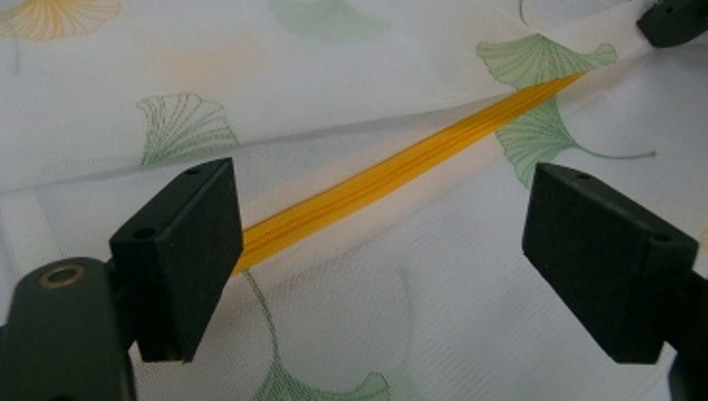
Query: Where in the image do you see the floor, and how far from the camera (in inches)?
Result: I can't see the floor here.
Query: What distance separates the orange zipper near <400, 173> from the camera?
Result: 5.8 in.
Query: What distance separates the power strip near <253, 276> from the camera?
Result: I can't find the power strip in this picture.
